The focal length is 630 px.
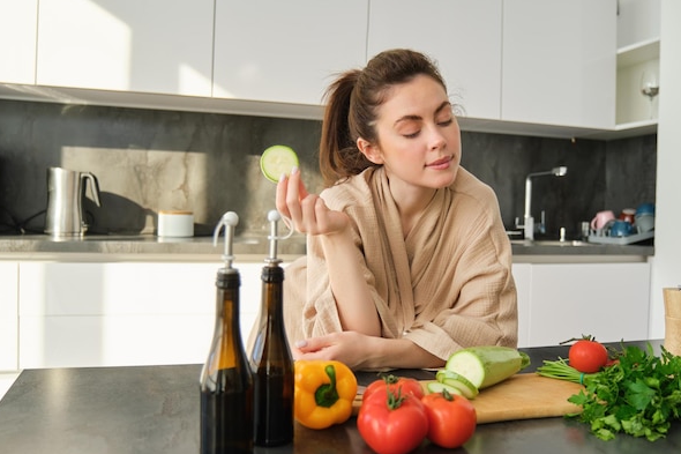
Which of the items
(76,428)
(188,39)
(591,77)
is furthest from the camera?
(591,77)

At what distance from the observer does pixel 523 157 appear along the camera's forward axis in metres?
3.64

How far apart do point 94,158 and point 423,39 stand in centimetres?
167

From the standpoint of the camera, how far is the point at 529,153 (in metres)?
3.65

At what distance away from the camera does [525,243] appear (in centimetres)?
312

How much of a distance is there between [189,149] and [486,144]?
64.8 inches

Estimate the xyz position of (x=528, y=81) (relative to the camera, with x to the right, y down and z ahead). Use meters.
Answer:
(0.94, -0.73, 3.16)

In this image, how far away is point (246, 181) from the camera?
3.22 meters

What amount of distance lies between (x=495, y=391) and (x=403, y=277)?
549mm

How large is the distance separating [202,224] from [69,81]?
913mm

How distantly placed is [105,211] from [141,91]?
688 millimetres

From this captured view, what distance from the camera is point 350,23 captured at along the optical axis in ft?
9.44

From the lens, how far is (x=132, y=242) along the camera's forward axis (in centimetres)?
249

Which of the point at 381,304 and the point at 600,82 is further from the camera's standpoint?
the point at 600,82

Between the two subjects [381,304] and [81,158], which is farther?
[81,158]

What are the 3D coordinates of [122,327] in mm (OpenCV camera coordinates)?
(-847, 391, 2466)

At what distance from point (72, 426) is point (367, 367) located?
1.81 feet

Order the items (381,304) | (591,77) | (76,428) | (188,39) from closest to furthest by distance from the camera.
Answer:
(76,428) < (381,304) < (188,39) < (591,77)

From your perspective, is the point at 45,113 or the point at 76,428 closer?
the point at 76,428

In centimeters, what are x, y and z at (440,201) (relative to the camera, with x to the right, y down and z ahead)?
(25, -6, 160)

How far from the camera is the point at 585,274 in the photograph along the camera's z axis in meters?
2.99

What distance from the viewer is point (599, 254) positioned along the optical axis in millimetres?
3035

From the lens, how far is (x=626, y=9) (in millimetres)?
3497
